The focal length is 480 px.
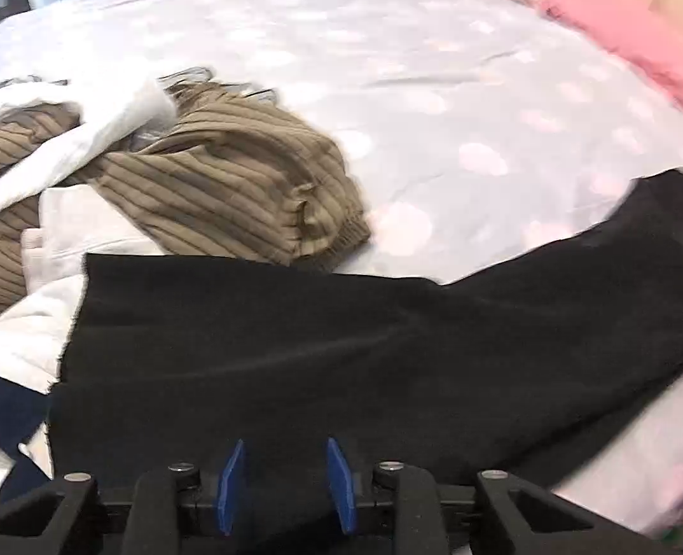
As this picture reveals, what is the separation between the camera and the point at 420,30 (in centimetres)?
84.4

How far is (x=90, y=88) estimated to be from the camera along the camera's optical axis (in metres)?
0.332

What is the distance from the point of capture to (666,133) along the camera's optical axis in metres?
0.705

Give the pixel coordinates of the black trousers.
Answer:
(350, 367)

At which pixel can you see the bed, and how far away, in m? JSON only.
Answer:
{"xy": [414, 68], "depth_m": 0.713}

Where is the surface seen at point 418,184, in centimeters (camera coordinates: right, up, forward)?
(8.3, 10.0, 50.1)

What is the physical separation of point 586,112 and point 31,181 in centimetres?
77.9

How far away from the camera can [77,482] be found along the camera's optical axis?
0.266 feet

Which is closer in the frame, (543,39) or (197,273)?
(197,273)

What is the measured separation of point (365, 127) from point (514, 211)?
207 millimetres

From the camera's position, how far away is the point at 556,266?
0.399 m

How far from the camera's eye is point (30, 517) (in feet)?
0.221

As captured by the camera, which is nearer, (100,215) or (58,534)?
(58,534)

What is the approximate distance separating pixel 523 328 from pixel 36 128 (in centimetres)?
42.3

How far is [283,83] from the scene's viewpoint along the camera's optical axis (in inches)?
25.50

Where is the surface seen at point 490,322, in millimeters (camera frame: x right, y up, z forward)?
(110, -31, 339)

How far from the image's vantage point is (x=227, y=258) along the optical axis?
0.316 metres

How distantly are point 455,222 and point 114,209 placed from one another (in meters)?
0.317

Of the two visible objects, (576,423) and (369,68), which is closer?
(576,423)
